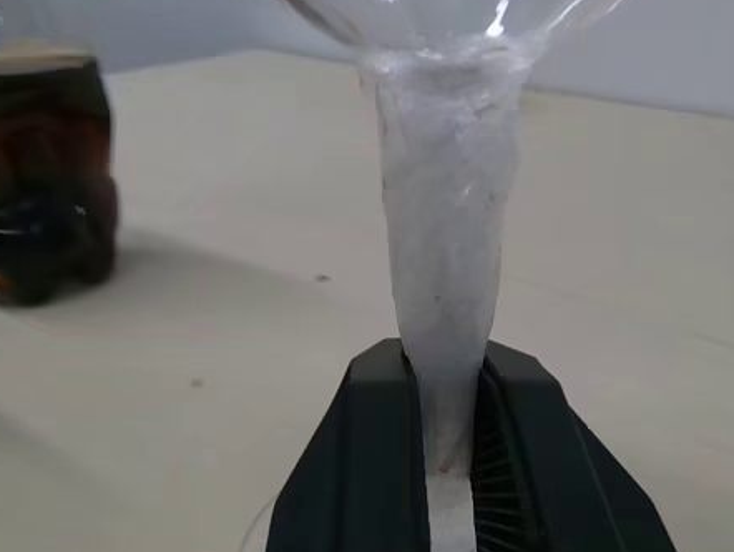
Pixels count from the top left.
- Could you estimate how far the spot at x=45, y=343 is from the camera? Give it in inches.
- 10.3 inches.
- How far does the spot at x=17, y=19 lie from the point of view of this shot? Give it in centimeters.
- 24.1 centimeters.
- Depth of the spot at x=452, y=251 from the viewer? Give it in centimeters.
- 7.6 centimeters.
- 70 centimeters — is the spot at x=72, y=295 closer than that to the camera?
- Yes.
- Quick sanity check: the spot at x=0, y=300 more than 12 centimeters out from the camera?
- Yes.
